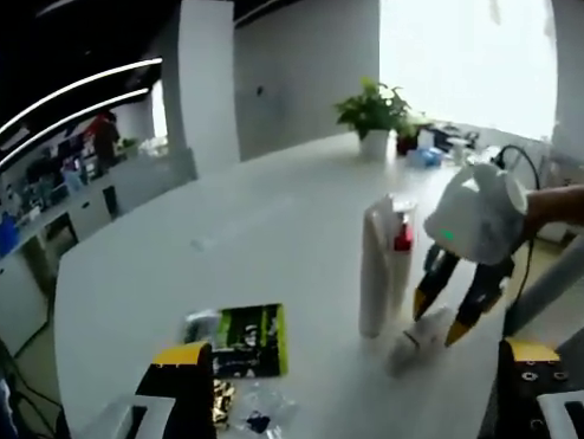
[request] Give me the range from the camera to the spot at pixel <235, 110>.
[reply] 277.3 cm
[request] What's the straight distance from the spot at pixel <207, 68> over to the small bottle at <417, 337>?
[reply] 286.2 cm
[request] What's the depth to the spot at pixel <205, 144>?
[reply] 254.4 cm
